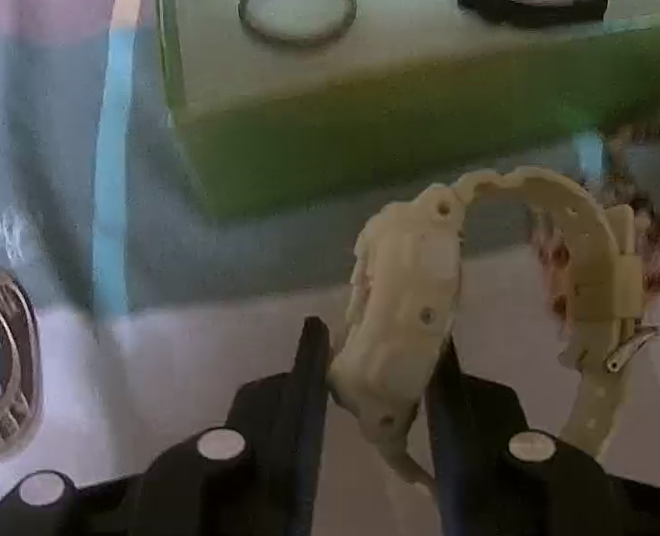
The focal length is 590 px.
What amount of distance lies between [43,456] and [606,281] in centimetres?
19.8

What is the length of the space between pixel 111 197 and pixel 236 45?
9.5cm

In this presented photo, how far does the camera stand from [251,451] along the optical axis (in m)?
0.080

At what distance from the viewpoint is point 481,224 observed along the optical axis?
0.745 ft

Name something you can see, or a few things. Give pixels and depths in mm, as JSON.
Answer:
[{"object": "cream watch", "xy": [402, 304], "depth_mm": 98}, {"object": "green box", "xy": [470, 122], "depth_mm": 207}]

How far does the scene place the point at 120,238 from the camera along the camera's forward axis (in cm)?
23.2

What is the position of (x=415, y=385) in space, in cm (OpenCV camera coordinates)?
(1.4, 2.0, 9.8)

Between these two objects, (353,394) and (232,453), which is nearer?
(232,453)

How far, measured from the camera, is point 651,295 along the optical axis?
0.693 feet

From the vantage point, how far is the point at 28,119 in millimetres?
255

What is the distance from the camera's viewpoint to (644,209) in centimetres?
22.2

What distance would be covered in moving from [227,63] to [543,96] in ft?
0.475

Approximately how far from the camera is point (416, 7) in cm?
27.3

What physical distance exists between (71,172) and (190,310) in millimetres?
89

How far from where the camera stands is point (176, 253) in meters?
0.228

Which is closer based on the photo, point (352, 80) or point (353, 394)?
point (353, 394)

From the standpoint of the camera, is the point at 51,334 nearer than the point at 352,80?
No

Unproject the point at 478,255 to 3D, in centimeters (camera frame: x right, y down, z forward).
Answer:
(5.7, -0.4, 22.3)
